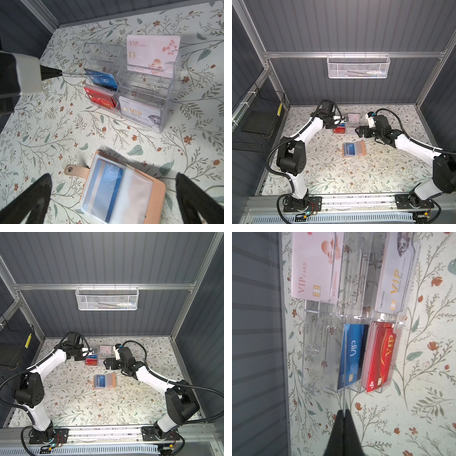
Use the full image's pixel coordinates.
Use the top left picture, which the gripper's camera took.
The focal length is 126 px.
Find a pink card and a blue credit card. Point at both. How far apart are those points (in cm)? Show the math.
Pink card: at (153, 50), depth ~ 19.7 cm
Blue credit card: at (106, 186), depth ~ 23.5 cm
Gap across the image ~ 23.4 cm
Depth gap = 23.5 - 19.7 = 3.8 cm
Total distance = sqrt(gap across the image**2 + depth gap**2) = sqrt(23.4**2 + 3.8**2) = 23.7 cm
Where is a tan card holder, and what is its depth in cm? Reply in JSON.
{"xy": [156, 197], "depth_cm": 19.2}
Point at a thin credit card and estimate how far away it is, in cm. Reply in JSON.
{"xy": [81, 74], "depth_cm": 41.0}
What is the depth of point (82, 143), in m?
0.32
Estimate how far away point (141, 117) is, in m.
0.25
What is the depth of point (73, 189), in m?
0.29
